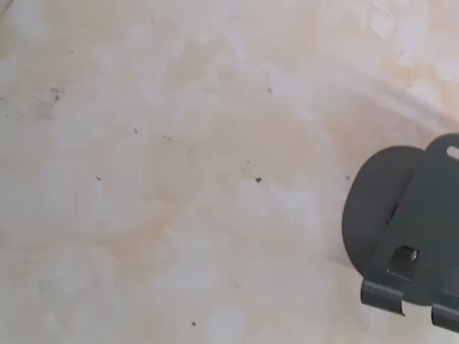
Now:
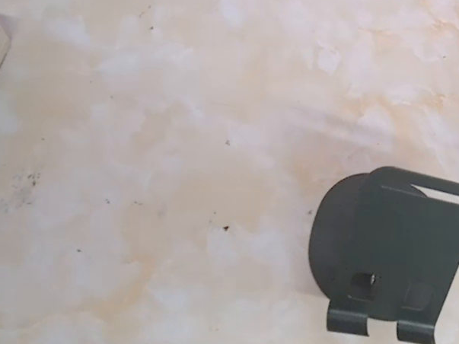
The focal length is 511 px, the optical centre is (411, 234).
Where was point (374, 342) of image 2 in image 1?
[403, 324]
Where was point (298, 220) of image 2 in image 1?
[334, 183]
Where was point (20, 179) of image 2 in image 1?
[43, 90]
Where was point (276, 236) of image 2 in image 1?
[310, 197]
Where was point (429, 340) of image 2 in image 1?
out of view
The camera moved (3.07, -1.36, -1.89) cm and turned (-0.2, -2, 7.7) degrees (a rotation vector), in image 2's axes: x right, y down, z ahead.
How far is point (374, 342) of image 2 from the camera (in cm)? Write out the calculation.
In image 1: (403, 324)
Lens distortion: small, but non-square pixels can throw off triangulation
Depth by eye ≈ 28.7 cm
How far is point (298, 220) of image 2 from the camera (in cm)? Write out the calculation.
In image 1: (334, 183)
Lens distortion: small
Without the rotation = (334, 183) rotated by (0.2, 2, -7.7) degrees = (346, 191)
Parallax in x = 346 − 298 = 48 px
Pixels from centre = 346 − 411 = -65 px
Depth = (focal length × move right − pixels from centre × move ahead) / parallax = (511 × 3.07 − (-65) × (-1.89)) / 48 = (1568.77 − 122.85) / 48 = 1445.92 / 48 = 30.1 cm
